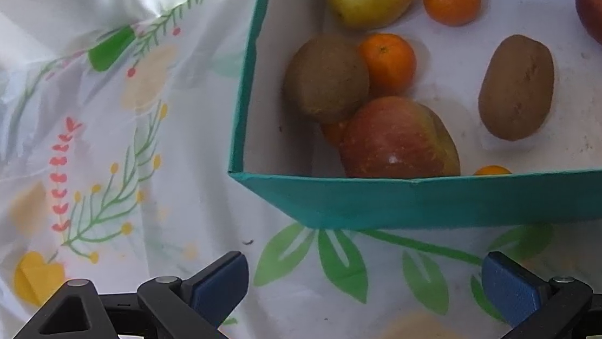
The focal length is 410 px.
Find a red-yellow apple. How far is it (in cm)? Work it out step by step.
Position in the image: (393, 137)
Edge pixels: (342, 137), (451, 137)
Size in the image = 451 − 342 = 109 px
Physical size ≈ 5.8 cm
Distance = focal length × physical size / size in the image = 410 × 5.8 / 109 = 21.8 cm
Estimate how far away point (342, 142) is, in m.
0.21
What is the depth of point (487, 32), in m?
0.29
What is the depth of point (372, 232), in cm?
25.2
